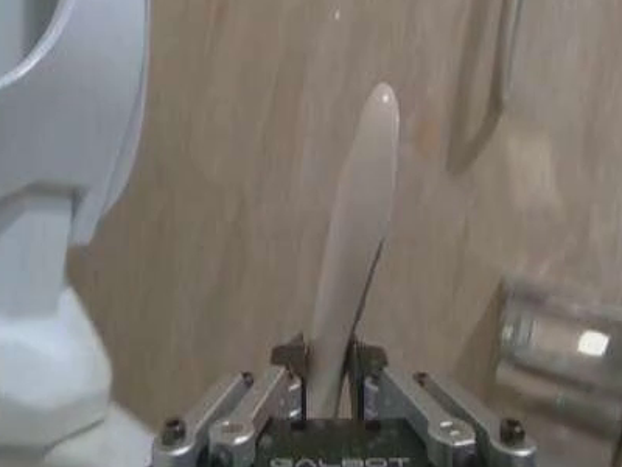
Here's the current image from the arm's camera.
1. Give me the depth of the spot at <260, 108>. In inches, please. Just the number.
29.8
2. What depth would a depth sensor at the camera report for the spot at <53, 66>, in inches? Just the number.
14.8
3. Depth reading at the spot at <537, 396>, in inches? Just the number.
21.5
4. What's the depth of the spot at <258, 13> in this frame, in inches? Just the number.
29.9
